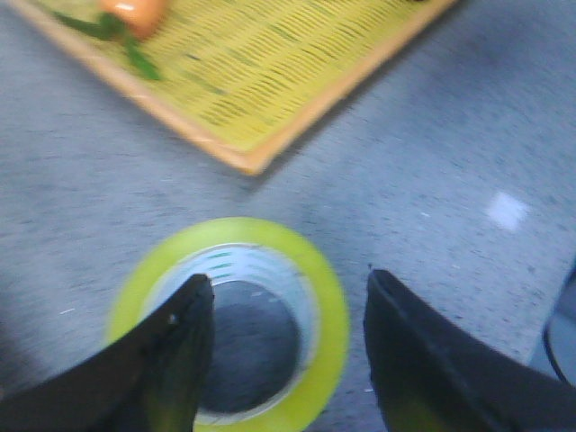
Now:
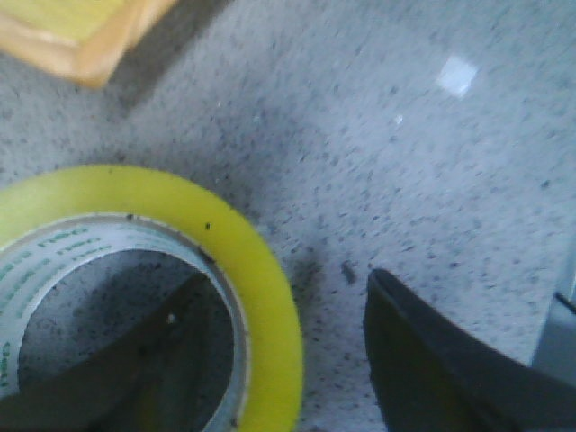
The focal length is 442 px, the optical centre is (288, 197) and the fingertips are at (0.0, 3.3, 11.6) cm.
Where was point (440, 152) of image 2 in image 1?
[453, 240]
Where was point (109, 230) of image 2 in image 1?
[239, 257]
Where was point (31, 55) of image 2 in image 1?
[222, 155]
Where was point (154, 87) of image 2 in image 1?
[265, 183]
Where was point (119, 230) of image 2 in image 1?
[246, 257]
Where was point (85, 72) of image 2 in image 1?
[251, 167]
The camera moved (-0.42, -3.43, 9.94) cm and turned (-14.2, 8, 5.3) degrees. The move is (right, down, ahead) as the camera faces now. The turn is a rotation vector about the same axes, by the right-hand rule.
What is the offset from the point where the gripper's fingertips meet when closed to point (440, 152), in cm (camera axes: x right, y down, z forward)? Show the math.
Match in image 1: (453, 240)
Lens distortion: small
Corrected for the turn = (453, 240) rotated by (14.2, -8, -5.3) degrees = (385, 118)
Parallax in x = 385 - 440 = -55 px
Pixels from centre = 385 - 288 = 97 px
Depth = (focal length · move right - pixels from centre · move ahead) / parallax = (442 · (-0.42) - 97 · 9.94) / (-55) = (-185.64 - 964.18) / (-55) = -1149.82 / (-55) = 20.9 cm
Right of the camera = (x - centre x) · depth / focal length = (440 - 288) · 20.9 / 442 = 7.2 cm
Down from the camera = (y - centre y) · depth / focal length = (152 - 197) · 20.9 / 442 = -2.1 cm
From the fingertips = (right, down, depth) - fingertips = (7.2, -2.1, 20.9) - (0.0, 3.3, 11.6) = (7.2, -5.4, 9.3) cm
Between the fingers? no
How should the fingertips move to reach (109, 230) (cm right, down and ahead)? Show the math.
Match in image 1: (239, 257)
Lens distortion: small
Corrected for the turn = (239, 257) rotated by (14.2, -8, -5.3) degrees = (176, 154)
Parallax in y = 154 - 230 = -76 px
Pixels from centre = 154 - 197 = -43 px
Depth = (focal length · move down - pixels from centre · move ahead) / parallax = (442 · (-3.43) - (-43) · 9.94) / (-76) = (-1516.06 - (-427.42)) / (-76) = -1088.64 / (-76) = 14.3 cm
Right of the camera = (x - centre x) · depth / focal length = (109 - 288) · 14.3 / 442 = -5.8 cm
Down from the camera = (y - centre y) · depth / focal length = (230 - 197) · 14.3 / 442 = 1.1 cm
From the fingertips = (right, down, depth) - fingertips = (-5.8, 1.1, 14.3) - (0.0, 3.3, 11.6) = (-5.8, -2.2, 2.7) cm
Between the fingers? no
